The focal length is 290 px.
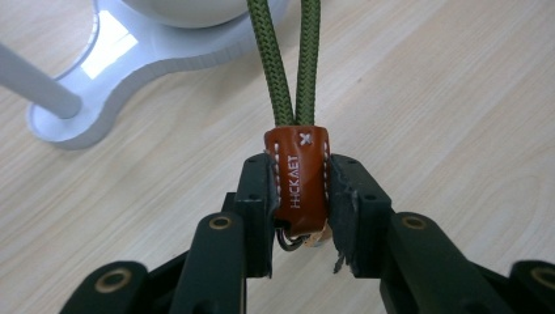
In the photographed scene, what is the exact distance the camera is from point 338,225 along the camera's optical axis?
0.299ft

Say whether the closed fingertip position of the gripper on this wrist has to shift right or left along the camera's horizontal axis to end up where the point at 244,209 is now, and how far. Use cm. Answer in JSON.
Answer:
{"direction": "left", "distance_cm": 1.8}

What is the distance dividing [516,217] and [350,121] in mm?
118

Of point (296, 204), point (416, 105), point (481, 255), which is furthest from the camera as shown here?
point (416, 105)

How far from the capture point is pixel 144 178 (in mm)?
196

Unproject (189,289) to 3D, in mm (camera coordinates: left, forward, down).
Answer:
(16, 52, 24)

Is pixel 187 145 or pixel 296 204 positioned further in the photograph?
pixel 187 145

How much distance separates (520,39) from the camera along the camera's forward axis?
0.705 feet

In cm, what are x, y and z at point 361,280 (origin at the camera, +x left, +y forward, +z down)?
(-5.0, 16.7, 7.3)

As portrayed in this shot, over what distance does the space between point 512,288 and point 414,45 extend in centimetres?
20.5

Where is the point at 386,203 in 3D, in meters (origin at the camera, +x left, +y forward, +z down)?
(-0.029, 0.075, 0.012)

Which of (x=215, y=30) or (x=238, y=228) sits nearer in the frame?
(x=238, y=228)

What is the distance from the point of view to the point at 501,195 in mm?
179

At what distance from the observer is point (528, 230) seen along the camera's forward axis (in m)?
0.17

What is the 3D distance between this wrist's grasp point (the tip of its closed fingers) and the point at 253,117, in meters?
0.10

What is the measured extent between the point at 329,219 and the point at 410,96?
14.5cm

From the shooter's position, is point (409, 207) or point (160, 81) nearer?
point (409, 207)

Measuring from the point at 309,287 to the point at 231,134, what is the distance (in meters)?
0.11

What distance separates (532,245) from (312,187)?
161 millimetres

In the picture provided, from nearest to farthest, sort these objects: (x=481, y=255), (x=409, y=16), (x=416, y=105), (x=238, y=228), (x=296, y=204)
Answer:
1. (x=238, y=228)
2. (x=296, y=204)
3. (x=481, y=255)
4. (x=416, y=105)
5. (x=409, y=16)

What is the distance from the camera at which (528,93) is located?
200 millimetres

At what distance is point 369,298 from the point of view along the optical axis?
0.537ft

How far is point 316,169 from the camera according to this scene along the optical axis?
101 millimetres

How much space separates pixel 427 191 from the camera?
18.2 cm

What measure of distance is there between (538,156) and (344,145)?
0.413ft

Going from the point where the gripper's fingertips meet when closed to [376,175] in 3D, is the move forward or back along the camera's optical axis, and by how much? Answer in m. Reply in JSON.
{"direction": "forward", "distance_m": 0.074}

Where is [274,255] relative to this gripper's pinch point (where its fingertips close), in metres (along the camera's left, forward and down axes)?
(0.012, 0.061, 0.053)
